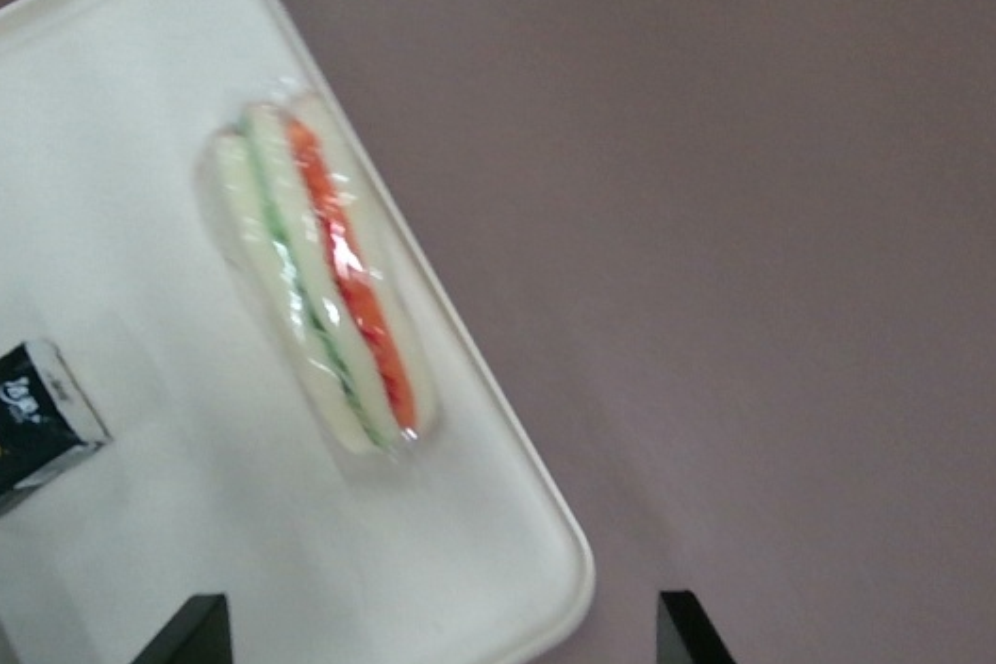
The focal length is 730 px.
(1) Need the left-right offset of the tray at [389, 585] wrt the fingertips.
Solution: From here, 3.9 cm to the left.
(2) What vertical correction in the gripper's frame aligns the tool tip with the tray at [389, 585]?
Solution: Move the gripper 7.3 cm down.
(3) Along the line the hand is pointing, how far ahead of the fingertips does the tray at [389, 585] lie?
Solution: Around 16.1 cm to go.
